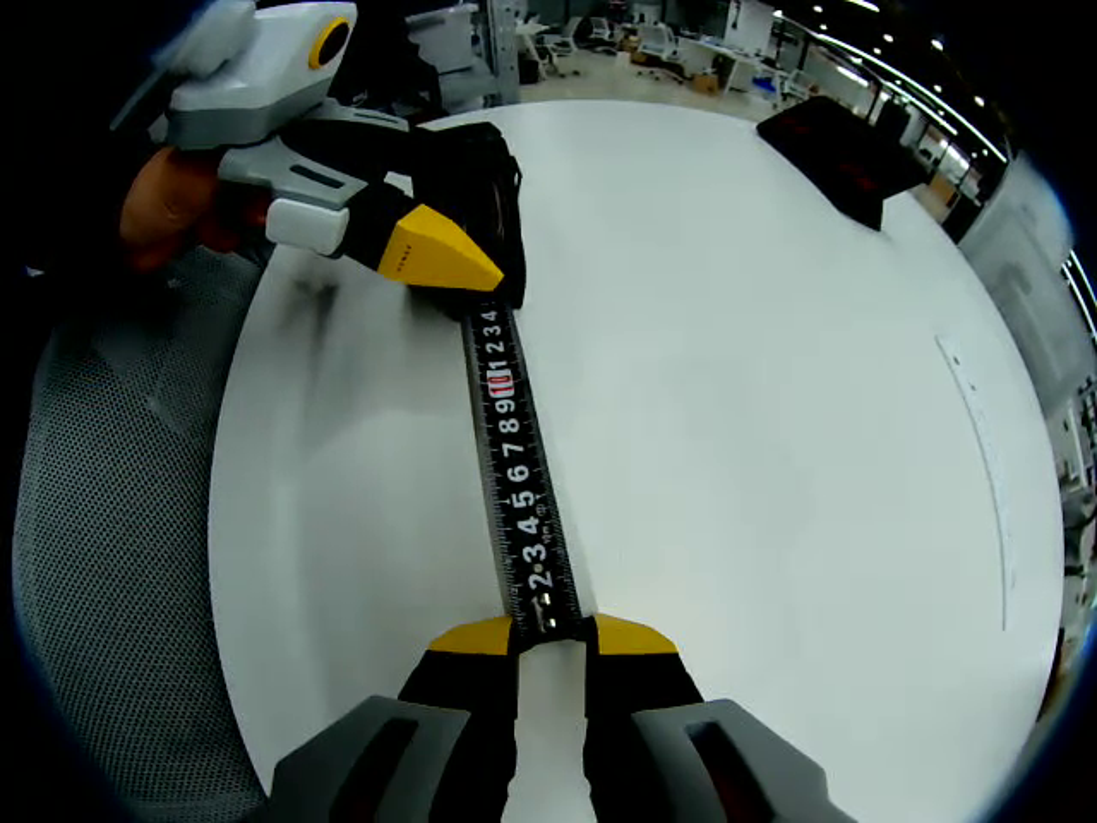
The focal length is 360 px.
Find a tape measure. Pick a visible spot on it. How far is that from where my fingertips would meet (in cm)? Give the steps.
Where the fingertips would meet: at (563, 602), depth ~ 12.5 cm
Tape measure: at (523, 515), depth ~ 11.7 cm
Ahead = object depth - fingertip depth = 11.7 - 12.5 = -0.8 cm
Right of the fingertips ~ -1.4 cm
Down from the fingertips ~ -3.6 cm
Distance = sqrt(ahead**2 + right**2 + down**2) = sqrt((-0.8)**2 + (-1.4)**2 + (-3.6)**2) = 3.9 cm
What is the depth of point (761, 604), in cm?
12.3
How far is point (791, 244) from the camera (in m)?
0.203
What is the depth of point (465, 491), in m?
0.146
